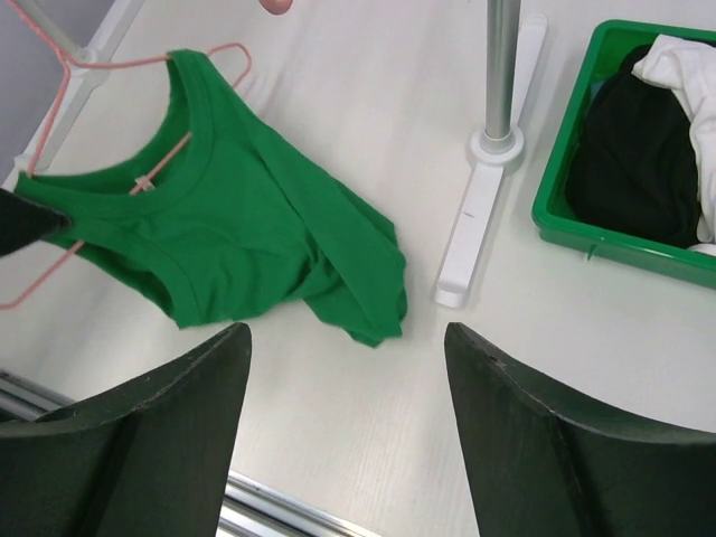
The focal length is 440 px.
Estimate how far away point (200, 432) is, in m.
0.099
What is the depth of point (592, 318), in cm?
40.3
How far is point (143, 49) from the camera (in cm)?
67.6
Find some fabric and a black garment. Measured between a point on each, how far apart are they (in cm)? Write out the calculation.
Fabric: at (242, 228), depth: about 45.4 cm
Black garment: at (632, 181), depth: about 36.2 cm
Difference in the image plane: about 35.1 cm
Depth difference = 45.4 - 36.2 = 9.2 cm
Total distance = sqrt(difference in the image plane^2 + depth difference^2) = sqrt(35.1^2 + 9.2^2) = 36.3 cm
